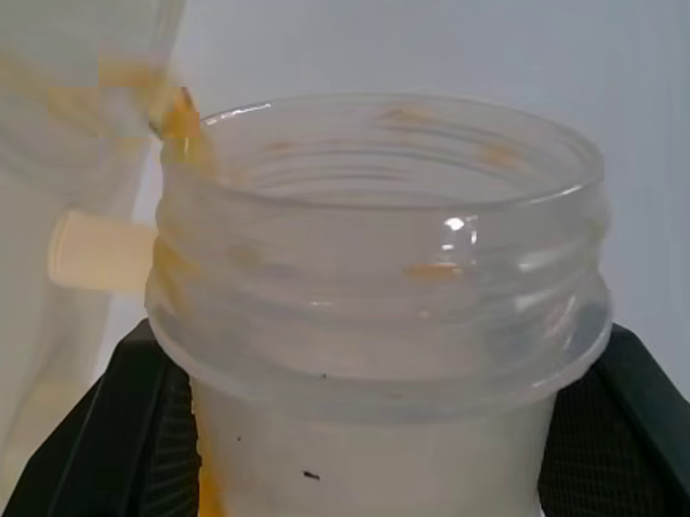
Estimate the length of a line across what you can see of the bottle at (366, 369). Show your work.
Real size: about 4.6 cm
Edge pixels: (185, 369), (586, 369)
Size in pixels = 586 - 185 = 401 px
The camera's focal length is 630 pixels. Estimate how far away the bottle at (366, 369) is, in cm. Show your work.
Distance from the camera = focal length * real size / size in pixels = 630 * 4.6 / 401 = 7.2 cm
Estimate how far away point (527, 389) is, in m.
0.071
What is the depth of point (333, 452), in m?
0.071
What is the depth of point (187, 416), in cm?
7.5
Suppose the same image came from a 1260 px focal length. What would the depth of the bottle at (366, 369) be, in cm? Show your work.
Distance from the camera = focal length * real size / size in pixels = 1260 * 4.6 / 401 = 14.5 cm
